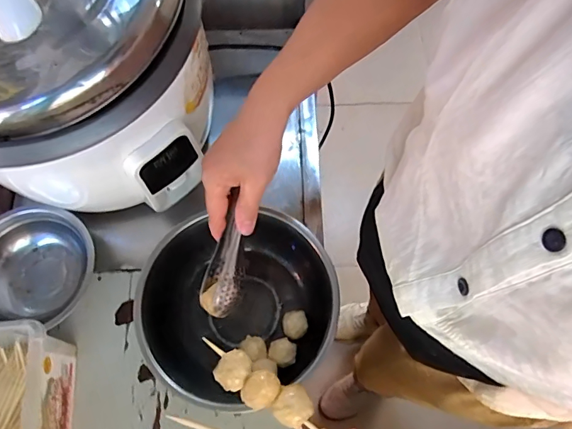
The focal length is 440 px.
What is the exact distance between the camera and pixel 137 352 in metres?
0.548

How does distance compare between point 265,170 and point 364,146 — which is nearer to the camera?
point 265,170

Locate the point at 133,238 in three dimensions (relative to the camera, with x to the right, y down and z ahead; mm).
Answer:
(-239, 38, 683)

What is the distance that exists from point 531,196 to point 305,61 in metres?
0.241

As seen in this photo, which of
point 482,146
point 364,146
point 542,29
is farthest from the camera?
point 364,146

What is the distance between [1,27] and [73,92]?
0.086 metres

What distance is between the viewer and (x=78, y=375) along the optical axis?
1.765ft

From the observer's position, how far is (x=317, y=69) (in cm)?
40.9

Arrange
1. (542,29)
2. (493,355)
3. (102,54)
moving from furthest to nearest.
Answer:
(102,54)
(493,355)
(542,29)

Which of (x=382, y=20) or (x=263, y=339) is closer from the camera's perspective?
(x=382, y=20)

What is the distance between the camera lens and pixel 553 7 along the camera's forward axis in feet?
0.699

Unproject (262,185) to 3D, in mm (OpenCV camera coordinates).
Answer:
(-23, -28, 419)

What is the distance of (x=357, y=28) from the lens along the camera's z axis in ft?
1.319

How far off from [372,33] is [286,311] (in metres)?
0.338

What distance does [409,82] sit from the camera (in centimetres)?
132.3

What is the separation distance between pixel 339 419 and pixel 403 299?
3.221 feet

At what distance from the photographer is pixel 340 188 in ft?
4.383

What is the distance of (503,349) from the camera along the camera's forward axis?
0.289m

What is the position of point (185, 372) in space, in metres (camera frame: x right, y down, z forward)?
(-0.116, 0.183, 0.505)

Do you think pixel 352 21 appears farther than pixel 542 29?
Yes

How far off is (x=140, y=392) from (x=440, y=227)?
416 millimetres

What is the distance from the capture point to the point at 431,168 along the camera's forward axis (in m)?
0.300

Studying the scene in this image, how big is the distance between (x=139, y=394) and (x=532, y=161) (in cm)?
49.6
